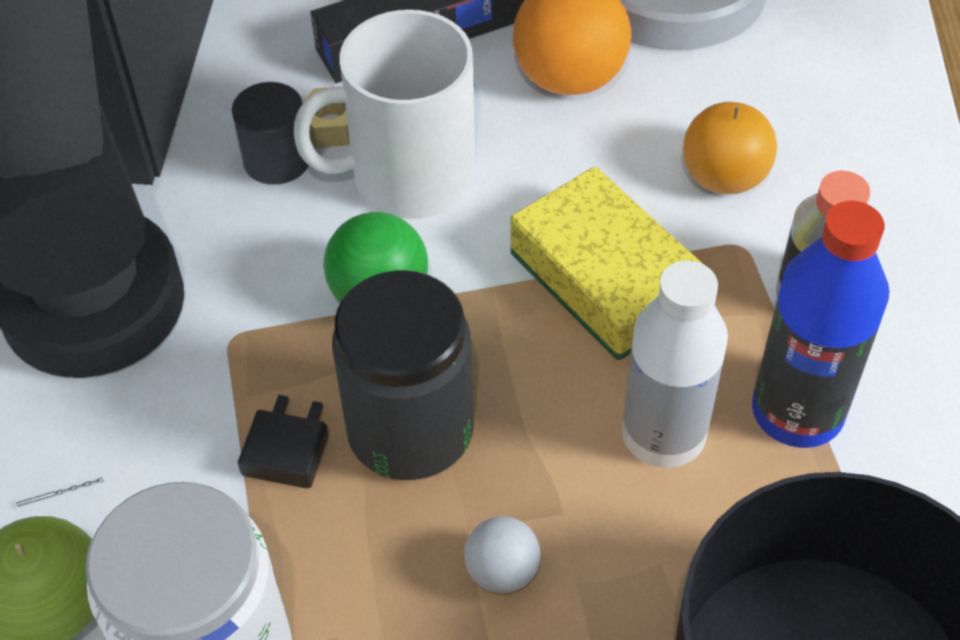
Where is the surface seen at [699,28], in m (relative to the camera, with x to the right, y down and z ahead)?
(0.160, -0.212, 1.058)

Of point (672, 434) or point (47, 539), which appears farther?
point (672, 434)

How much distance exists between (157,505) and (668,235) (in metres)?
0.377

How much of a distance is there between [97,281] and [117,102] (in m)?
0.146

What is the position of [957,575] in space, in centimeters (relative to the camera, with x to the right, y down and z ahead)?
(25.2, 13.5, 76.7)

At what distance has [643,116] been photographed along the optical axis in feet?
3.414

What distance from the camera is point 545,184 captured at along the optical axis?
1.004 m

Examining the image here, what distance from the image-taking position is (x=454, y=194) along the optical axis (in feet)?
3.227

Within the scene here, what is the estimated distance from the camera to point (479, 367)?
916mm

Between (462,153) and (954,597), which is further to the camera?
(462,153)

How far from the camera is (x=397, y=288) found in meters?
0.808

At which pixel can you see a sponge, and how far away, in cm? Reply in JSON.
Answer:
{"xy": [595, 255], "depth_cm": 91.8}

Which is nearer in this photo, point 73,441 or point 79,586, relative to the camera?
point 79,586

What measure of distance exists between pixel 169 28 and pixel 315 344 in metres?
0.258

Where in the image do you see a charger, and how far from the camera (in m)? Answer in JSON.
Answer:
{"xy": [284, 445], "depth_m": 0.863}

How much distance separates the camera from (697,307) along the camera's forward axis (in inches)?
29.84

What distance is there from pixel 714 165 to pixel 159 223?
0.376 m

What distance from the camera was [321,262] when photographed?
96.7cm

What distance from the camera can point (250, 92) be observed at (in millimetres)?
985
